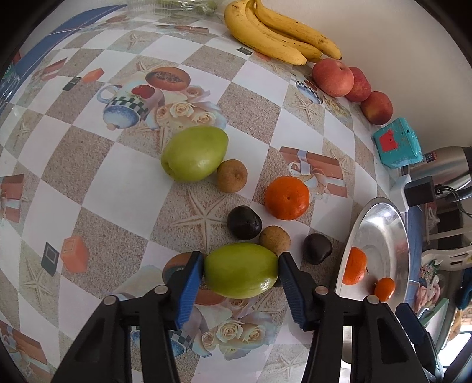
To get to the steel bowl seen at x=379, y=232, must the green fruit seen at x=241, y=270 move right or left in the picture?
Right
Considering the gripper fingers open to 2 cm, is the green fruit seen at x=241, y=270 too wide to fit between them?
Yes
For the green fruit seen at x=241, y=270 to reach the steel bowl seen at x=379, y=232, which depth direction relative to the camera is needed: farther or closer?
Farther
